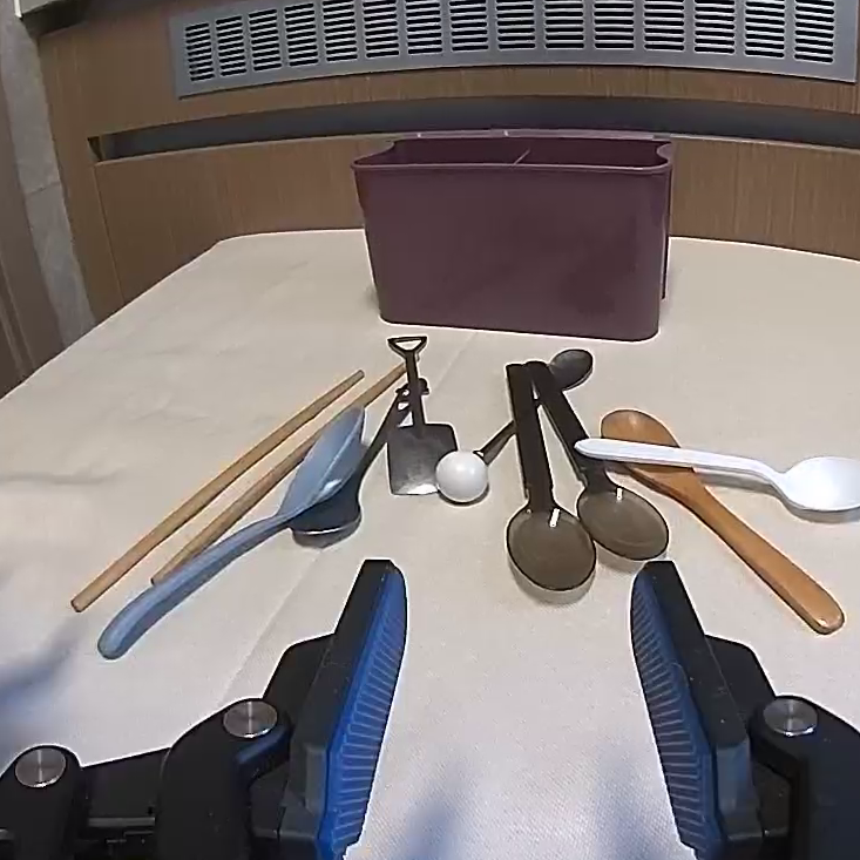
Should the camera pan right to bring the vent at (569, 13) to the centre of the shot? Yes.
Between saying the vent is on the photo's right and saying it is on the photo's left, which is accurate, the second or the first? The first.
